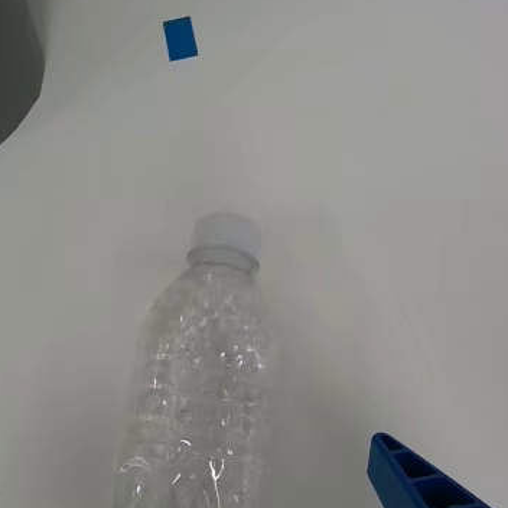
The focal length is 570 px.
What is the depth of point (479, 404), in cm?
25.2
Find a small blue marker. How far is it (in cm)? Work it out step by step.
Location: (179, 36)
Opposite edges: (167, 41), (194, 36)
Size in pixels = √((194 - 167)² + (41 - 36)²) = 27 px
Actual size ≈ 1.8 cm
Distance = focal length · actual size / size in pixels = 570 · 1.8 / 27 = 38.0 cm
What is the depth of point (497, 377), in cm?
25.6
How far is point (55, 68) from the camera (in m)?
0.382
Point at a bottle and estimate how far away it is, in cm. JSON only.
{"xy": [191, 456], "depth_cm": 21.7}
